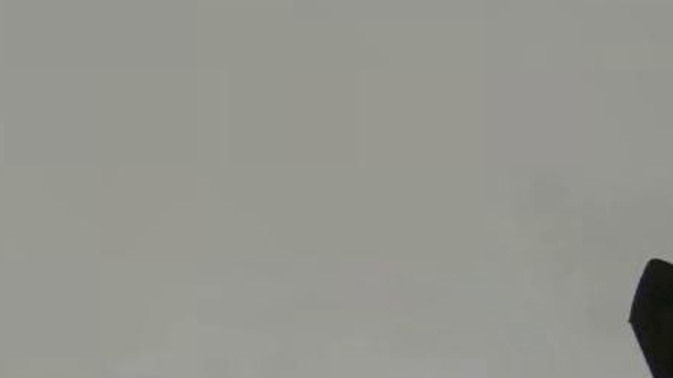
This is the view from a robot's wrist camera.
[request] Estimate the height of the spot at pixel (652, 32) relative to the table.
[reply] 0.0 cm
